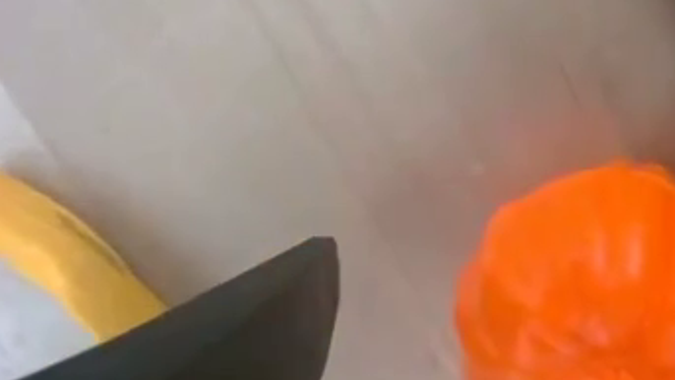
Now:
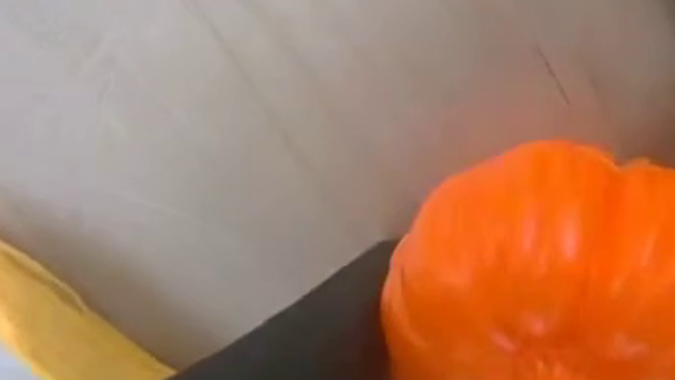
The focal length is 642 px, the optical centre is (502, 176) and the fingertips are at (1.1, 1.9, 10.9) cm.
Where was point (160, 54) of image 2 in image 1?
[212, 43]
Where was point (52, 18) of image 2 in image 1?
[119, 7]
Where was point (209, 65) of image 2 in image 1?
[255, 56]
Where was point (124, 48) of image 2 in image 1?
[180, 36]
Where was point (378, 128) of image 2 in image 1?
[403, 124]
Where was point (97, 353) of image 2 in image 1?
[132, 312]
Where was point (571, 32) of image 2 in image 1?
[587, 41]
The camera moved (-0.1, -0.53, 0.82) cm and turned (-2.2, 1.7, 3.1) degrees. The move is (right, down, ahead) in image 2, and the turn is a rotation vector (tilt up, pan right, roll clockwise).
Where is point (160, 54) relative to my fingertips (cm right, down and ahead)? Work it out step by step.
Match in image 1: (212, 43)
Lens distortion: small
Without the rotation = (212, 43) rotated by (2.2, -1.7, -3.1) degrees = (179, 32)
Shift in y = 32 - 54 = -22 px
Pixels from centre = 32 - 176 = -144 px
Depth = (focal length * move down - pixels from centre * move ahead) / shift = (642 * (-0.53) - (-144) * 0.82) / (-22) = (-340.26 - (-118.08)) / (-22) = -222.18 / (-22) = 10.1 cm
Right of the camera = (x - centre x) * depth / focal length = (160 - 502) * 10.1 / 642 = -5.4 cm
Down from the camera = (y - centre y) * depth / focal length = (54 - 176) * 10.1 / 642 = -1.9 cm
From the fingertips = (right, down, depth) - fingertips = (-5.4, -1.9, 10.1) - (1.1, 1.9, 10.9) = (-6.5, -3.8, -0.8) cm
If I closed now, would that point be between the fingertips? no
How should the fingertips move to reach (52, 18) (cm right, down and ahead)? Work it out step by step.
Match in image 1: (119, 7)
Lens distortion: small
Without the rotation = (119, 7) rotated by (2.2, -1.7, -3.1) degrees = (79, -1)
Shift in x = 79 - 52 = 27 px
Pixels from centre = 79 - 502 = -423 px
Depth = (focal length * move right - pixels from centre * move ahead) / shift = (642 * (-0.1) - (-423) * 0.82) / 27 = (-64.2 - (-346.86)) / 27 = 282.66 / 27 = 10.5 cm
Right of the camera = (x - centre x) * depth / focal length = (52 - 502) * 10.5 / 642 = -7.4 cm
Down from the camera = (y - centre y) * depth / focal length = (18 - 176) * 10.5 / 642 = -2.6 cm
From the fingertips = (right, down, depth) - fingertips = (-7.4, -2.6, 10.5) - (1.1, 1.9, 10.9) = (-8.5, -4.5, -0.4) cm
If I closed now, would that point be between the fingertips? no
